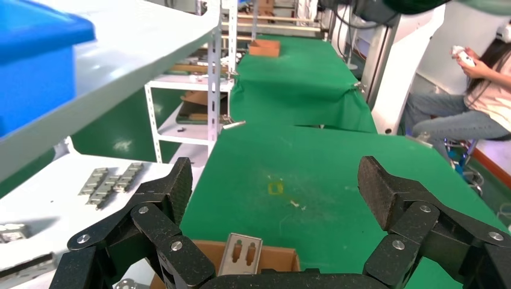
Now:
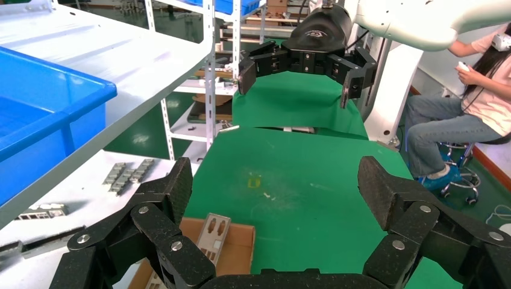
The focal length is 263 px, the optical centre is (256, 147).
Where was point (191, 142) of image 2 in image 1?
[180, 145]
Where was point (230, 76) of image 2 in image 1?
[225, 70]
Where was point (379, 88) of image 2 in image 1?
[381, 85]
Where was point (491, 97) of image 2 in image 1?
[498, 92]
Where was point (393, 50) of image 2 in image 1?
[397, 44]
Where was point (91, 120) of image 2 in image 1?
[44, 78]
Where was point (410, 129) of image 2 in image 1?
[415, 127]
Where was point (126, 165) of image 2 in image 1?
[109, 171]
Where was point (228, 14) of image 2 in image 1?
out of view
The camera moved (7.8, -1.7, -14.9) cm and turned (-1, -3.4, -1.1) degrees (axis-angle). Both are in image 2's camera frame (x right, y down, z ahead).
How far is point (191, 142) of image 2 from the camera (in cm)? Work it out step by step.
Same point in image 1: (180, 145)
Lens distortion: small
With the camera's turn undone = (180, 145) rotated by (1, 3.4, 1.1) degrees = (197, 139)
Shift in x = 197 - 191 = 6 px, too small to triangulate
Depth ≈ 212.3 cm
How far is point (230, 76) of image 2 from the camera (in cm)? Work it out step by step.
Same point in image 1: (225, 70)
Lens distortion: small
With the camera's turn undone = (225, 70) rotated by (1, 3.4, 1.1) degrees = (242, 65)
Shift in x = 242 - 230 = 12 px
Pixels from centre = 242 - 256 = -14 px
Depth = (focal length · move right - pixels from centre · move ahead) / shift = (263 · 7.8 - (-14) · (-14.9)) / 12 = (2051.4 - 208.6) / 12 = 1842.8 / 12 = 153.6 cm
